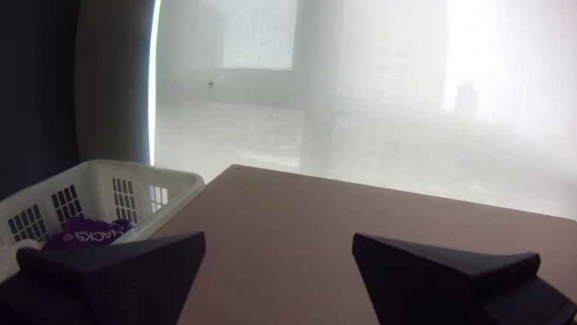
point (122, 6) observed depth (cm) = 68.6
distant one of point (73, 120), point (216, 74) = point (73, 120)
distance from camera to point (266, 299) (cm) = 22.9
